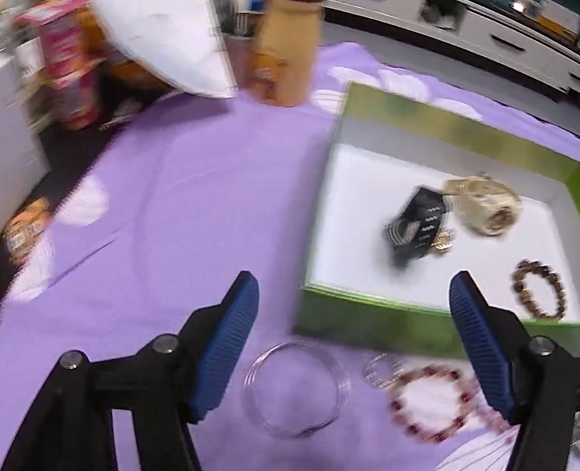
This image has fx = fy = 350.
> Locate the purple cloth with one point. Answer in JSON.
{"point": [183, 194]}
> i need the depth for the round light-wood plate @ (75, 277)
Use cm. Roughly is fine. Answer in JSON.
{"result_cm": null}
> Pixel (114, 144) and pixel (407, 61): which one is nearer to the camera? Answer in JSON.
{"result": "pixel (114, 144)"}
> Range to pixel (167, 87)? Use cm. Roughly is fine. Answer in JSON.
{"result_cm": 34}
